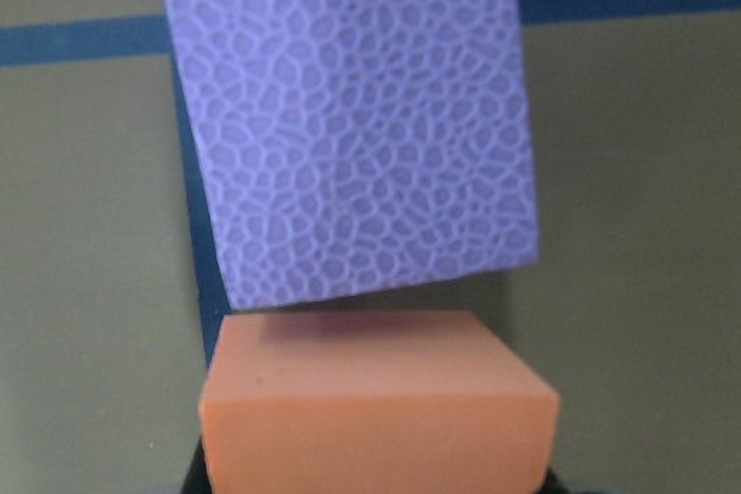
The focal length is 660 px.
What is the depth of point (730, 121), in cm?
17.5
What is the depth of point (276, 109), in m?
0.12
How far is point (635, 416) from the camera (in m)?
0.20
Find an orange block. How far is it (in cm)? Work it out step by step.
Pixel: (378, 443)
Endpoints: (208, 469), (545, 469)
Span in the image = 545 - 208 = 337 px
Actual span ≈ 6.0 cm
Distance from the camera = focal length · actual span / span in the image = 660 · 6.0 / 337 = 11.8 cm
